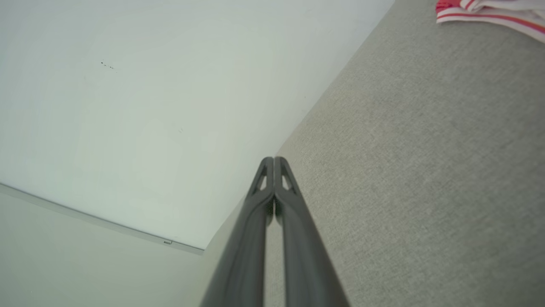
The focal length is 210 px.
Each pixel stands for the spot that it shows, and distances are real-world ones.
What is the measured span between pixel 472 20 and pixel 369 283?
25.7 centimetres

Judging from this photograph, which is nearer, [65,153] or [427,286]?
[427,286]

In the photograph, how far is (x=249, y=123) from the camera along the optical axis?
680mm

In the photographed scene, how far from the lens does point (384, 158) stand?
20.5 cm

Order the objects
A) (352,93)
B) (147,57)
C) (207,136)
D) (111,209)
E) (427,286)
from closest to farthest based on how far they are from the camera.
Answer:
(427,286) < (352,93) < (147,57) < (207,136) < (111,209)

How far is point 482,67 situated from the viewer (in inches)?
6.29

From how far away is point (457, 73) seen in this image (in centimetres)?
17.7

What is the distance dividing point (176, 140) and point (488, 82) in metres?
0.753

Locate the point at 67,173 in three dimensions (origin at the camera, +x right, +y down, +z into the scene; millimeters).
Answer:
(-828, 92, 811)

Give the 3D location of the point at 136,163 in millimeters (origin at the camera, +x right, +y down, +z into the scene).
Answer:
(-512, 47, 779)

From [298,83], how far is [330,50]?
0.391 feet

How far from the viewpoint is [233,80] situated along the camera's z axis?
0.604 m

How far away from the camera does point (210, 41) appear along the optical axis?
0.549 metres

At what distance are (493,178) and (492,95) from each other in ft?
0.213

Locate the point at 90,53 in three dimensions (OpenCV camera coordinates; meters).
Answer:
(-0.514, -0.276, 0.569)

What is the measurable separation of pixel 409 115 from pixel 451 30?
3.90 inches

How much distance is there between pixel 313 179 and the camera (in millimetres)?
292

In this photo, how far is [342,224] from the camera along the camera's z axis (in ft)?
0.698

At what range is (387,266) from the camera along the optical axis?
0.160 m

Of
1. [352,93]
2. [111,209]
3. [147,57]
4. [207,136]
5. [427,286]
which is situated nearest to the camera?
[427,286]

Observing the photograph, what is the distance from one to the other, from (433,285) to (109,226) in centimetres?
127.5

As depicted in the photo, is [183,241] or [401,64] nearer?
[401,64]

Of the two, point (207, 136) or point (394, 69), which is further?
point (207, 136)
